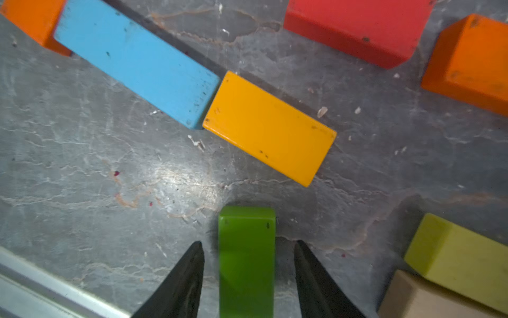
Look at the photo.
### Should the hand be moved left or right to match up with the light blue block at pixel 138,60?
Looks like left.

### Report the light blue block at pixel 138,60's offset above or below the gripper's aim line in the tool frame.
Looks like 8.7cm up.

### Please report the left/right offset of the amber block at pixel 268,127 from the gripper.
Just about 0.9cm right.

### How should the TCP move, along its own three axes, to reach the green block at pixel 247,264?
0.2cm left, 0.1cm down and 0.4cm back, gripper frame.

### Moving forward 6.5cm along where it's aimed, does the hand stay short of the light blue block at pixel 138,60?
no

